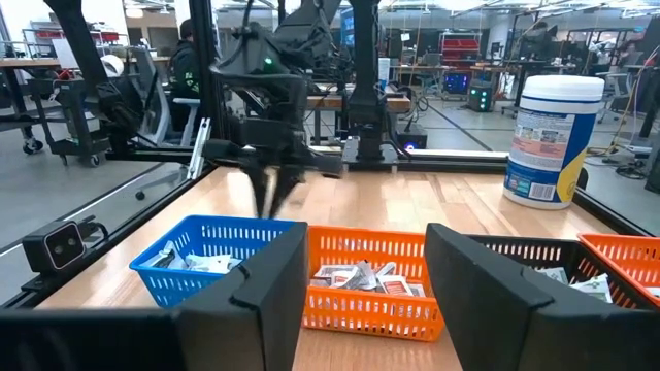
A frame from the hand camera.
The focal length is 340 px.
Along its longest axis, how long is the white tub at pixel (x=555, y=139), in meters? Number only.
0.211
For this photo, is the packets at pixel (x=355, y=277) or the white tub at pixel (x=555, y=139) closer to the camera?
packets
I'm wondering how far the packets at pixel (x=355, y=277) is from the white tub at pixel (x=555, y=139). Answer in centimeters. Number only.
39.7
